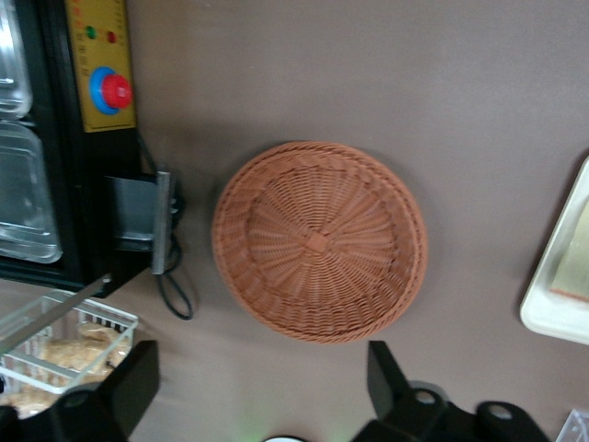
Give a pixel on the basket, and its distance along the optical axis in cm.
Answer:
(318, 241), 51.9 cm

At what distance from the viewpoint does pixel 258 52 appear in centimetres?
46.5

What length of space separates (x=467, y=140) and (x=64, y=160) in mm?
496

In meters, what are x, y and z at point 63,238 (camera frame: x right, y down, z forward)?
(-0.309, 0.017, 0.468)

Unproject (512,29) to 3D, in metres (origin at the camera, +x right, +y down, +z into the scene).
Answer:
(0.241, -0.220, 0.398)

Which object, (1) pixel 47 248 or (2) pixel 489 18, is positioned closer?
(2) pixel 489 18

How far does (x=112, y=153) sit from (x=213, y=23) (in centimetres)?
22.1

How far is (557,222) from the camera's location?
0.454 metres

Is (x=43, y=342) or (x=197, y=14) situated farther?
(x=43, y=342)

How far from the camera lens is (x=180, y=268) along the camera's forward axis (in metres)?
0.606

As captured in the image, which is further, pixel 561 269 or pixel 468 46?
pixel 561 269

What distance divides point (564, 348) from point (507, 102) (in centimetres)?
35.8

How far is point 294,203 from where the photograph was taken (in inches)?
20.00

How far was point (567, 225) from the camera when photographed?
1.472 feet

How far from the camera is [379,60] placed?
43.7cm

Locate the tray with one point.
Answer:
[550,319]

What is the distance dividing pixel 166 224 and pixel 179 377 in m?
0.364

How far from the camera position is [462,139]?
0.446 metres

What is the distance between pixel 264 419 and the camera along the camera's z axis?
682mm
